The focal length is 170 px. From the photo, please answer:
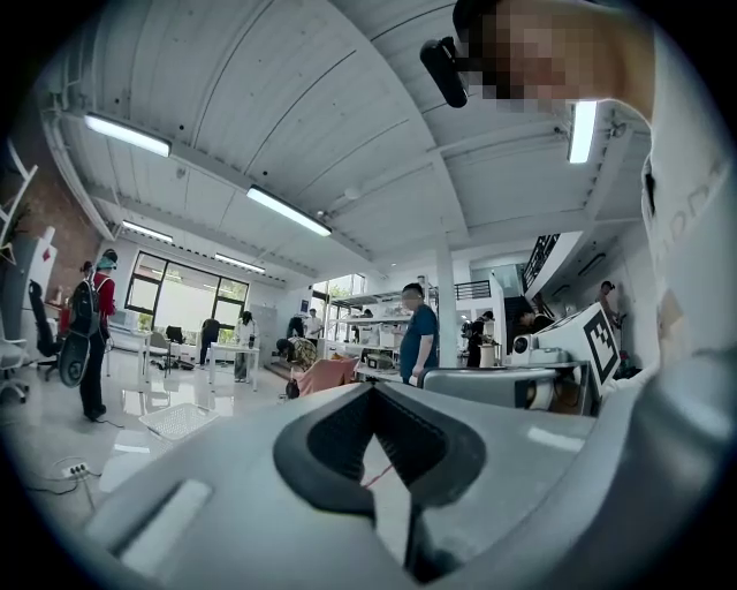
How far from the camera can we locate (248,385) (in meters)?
2.763

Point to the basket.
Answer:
(179,420)

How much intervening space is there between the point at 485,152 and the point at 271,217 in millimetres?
3080

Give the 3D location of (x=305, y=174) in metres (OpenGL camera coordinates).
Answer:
(-0.766, 1.458, -1.751)

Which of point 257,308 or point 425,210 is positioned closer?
point 425,210

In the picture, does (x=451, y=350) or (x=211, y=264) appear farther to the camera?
(x=211, y=264)

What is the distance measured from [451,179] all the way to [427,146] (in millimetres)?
623

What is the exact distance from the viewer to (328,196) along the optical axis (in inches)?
83.33

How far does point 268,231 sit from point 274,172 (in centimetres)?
147.7

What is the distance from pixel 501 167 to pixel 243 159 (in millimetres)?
2899

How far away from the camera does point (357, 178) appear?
1.819m

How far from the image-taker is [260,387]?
9.176ft

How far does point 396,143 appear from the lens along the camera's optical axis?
53.35 inches

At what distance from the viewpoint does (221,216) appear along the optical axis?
7.682 feet

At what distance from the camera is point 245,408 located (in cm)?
185.7

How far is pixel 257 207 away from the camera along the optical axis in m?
2.263

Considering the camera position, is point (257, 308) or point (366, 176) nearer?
point (366, 176)

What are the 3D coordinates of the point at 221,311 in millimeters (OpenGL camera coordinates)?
(-4518, -452, -4347)
